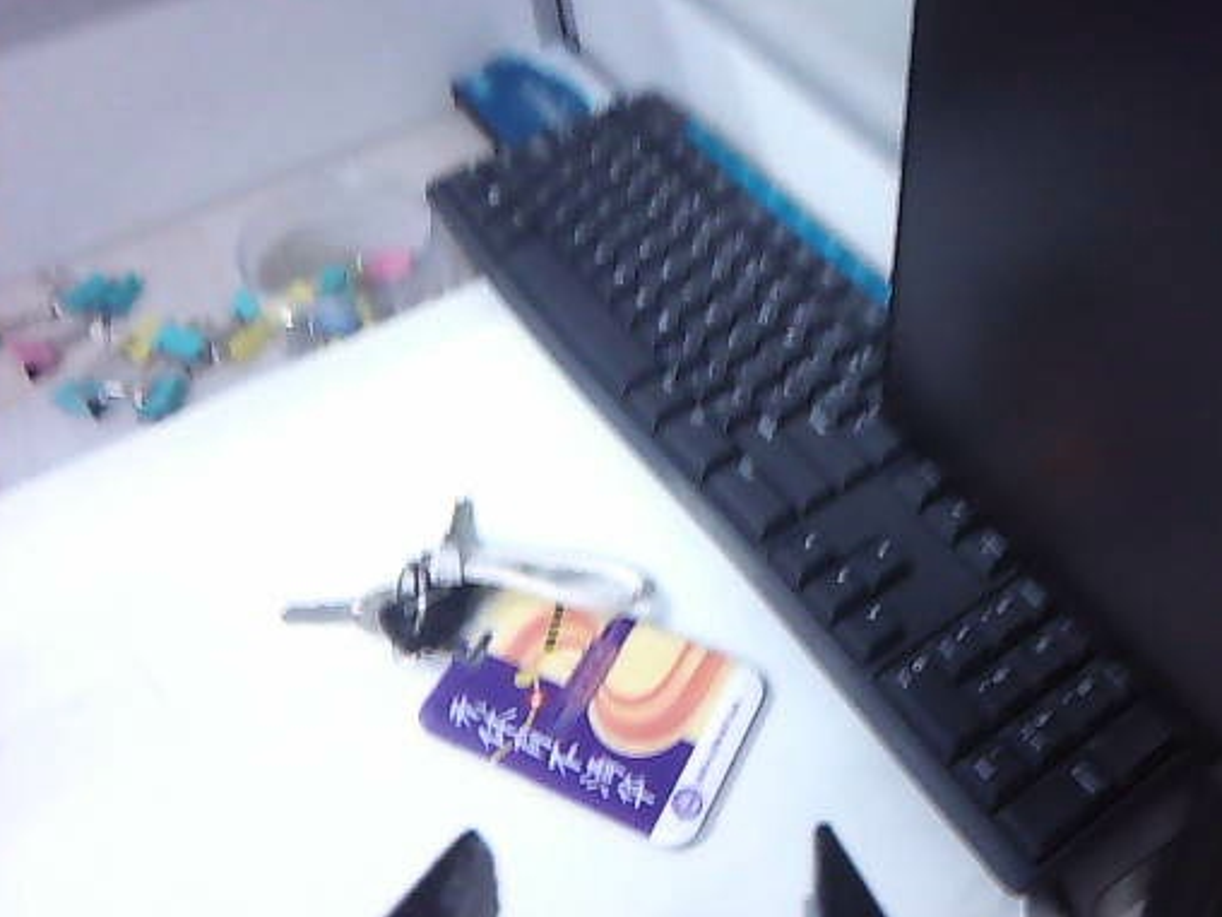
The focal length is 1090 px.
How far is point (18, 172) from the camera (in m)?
0.558
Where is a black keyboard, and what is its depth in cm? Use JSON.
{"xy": [718, 323], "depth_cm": 47.8}
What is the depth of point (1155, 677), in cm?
29.3
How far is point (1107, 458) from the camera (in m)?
0.261
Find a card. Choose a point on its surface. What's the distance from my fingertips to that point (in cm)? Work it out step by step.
Where the fingertips would meet: at (659, 841), depth ~ 9.6 cm
Card: at (617, 713), depth ~ 38.7 cm
Forward = object depth - fingertip depth = 38.7 - 9.6 = 29.1 cm
Right of the fingertips ~ -4.2 cm
Down from the fingertips ~ 6.8 cm
Distance = sqrt(forward**2 + right**2 + down**2) = sqrt(29.1**2 + (-4.2)**2 + 6.8**2) = 30.2 cm
